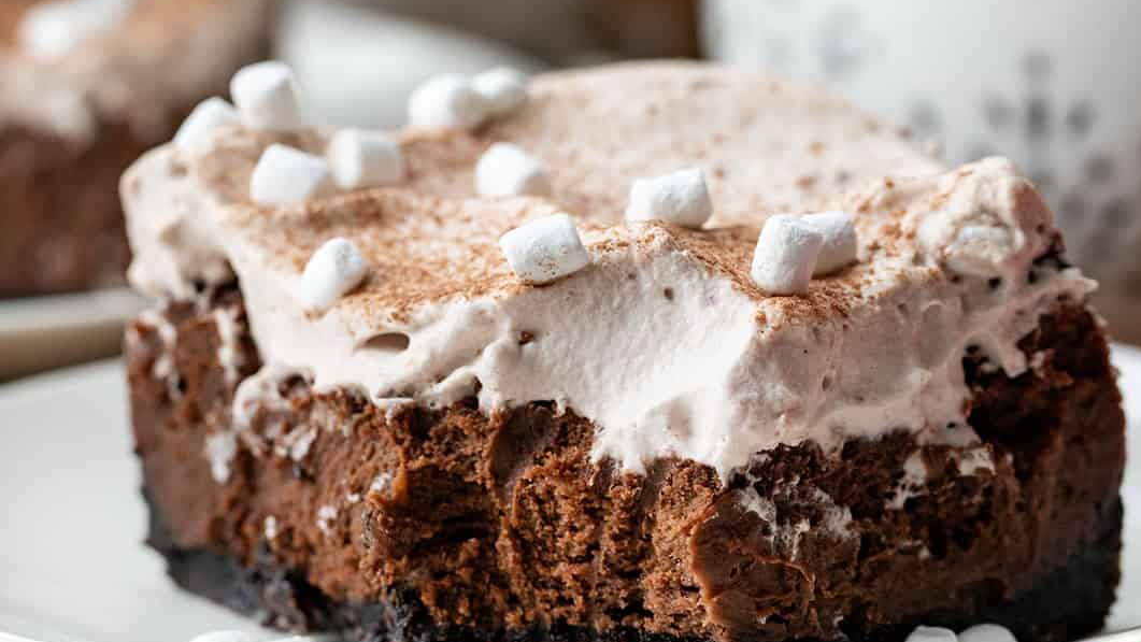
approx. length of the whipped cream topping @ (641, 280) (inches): 3.1
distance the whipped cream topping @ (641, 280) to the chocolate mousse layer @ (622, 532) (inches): 0.8
